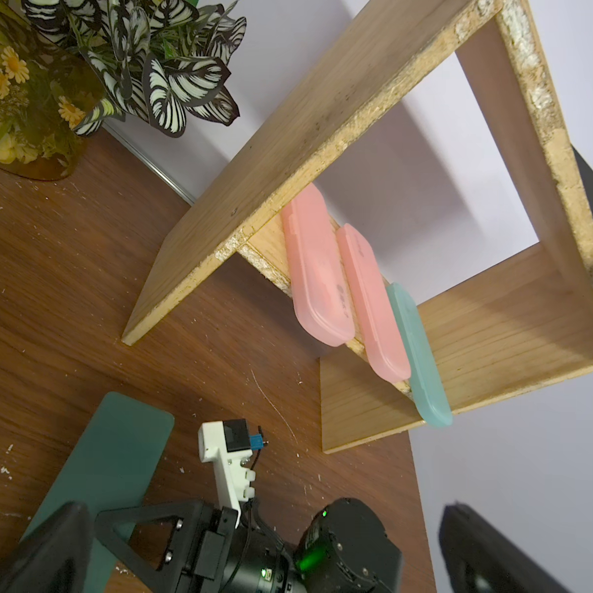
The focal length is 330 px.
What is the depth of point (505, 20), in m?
0.177
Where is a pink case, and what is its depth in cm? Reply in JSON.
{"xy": [386, 353], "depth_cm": 37.0}
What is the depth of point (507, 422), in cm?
77.4
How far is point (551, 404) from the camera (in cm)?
73.3
